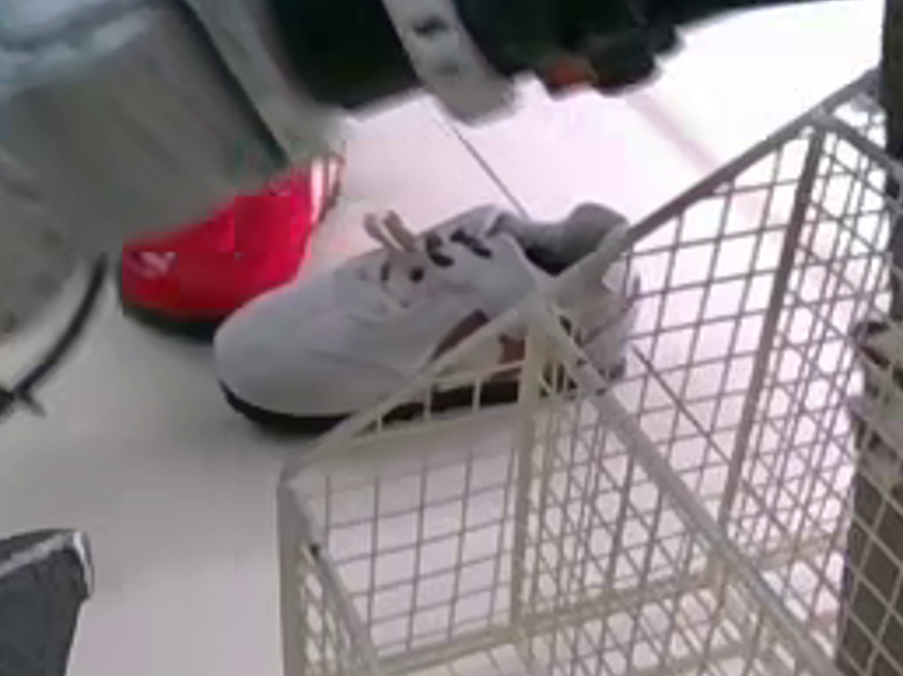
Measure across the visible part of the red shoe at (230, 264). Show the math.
Real size: about 8.7 cm
Endpoints: (128, 309), (318, 226)
Size in pixels = sqrt((318 - 128)^2 + (309 - 226)^2) = 207 px
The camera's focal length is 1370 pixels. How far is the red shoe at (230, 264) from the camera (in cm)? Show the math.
Distance from the camera = focal length * real size / size in pixels = 1370 * 8.7 / 207 = 57.6 cm
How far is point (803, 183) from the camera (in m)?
0.315
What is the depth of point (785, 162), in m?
0.315
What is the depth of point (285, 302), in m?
0.511
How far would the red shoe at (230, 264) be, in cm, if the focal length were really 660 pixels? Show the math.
Distance from the camera = focal length * real size / size in pixels = 660 * 8.7 / 207 = 27.7 cm
